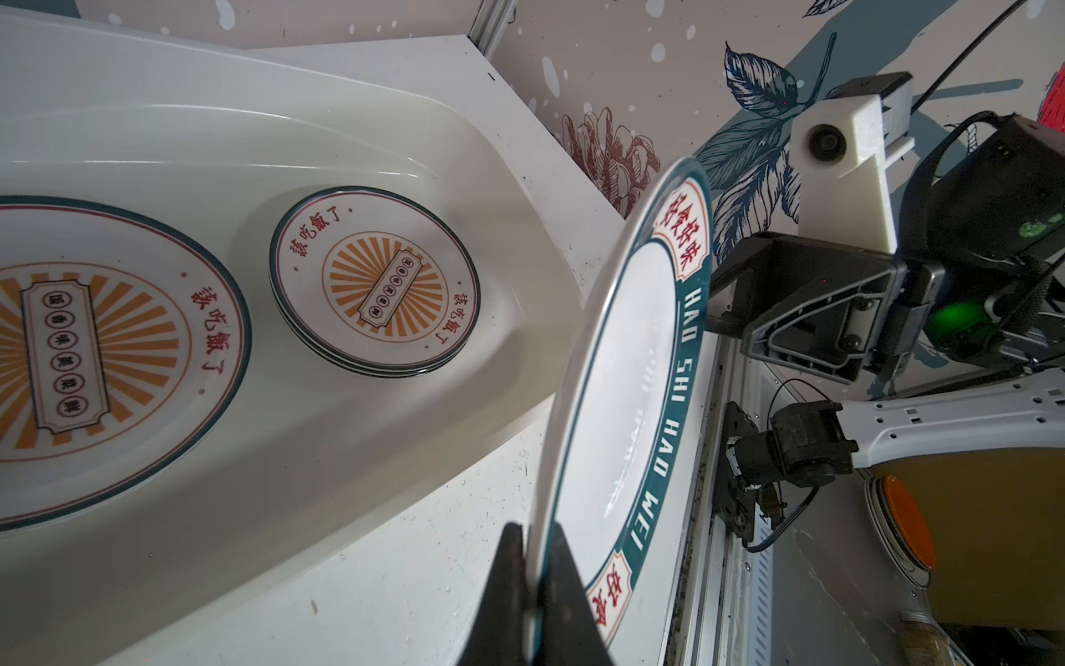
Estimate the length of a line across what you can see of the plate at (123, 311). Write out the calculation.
True size: about 16.6 cm
Edge pixels: (125, 211), (125, 488)
Apparent size = 488 - 211 = 277 px
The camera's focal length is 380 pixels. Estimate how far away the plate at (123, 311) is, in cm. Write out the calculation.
Depth = focal length * true size / apparent size = 380 * 16.6 / 277 = 22.8 cm
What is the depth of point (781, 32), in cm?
51.7
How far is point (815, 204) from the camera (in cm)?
22.7
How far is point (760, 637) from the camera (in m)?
0.438
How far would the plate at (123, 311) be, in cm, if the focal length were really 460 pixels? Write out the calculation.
Depth = focal length * true size / apparent size = 460 * 16.6 / 277 = 27.6 cm
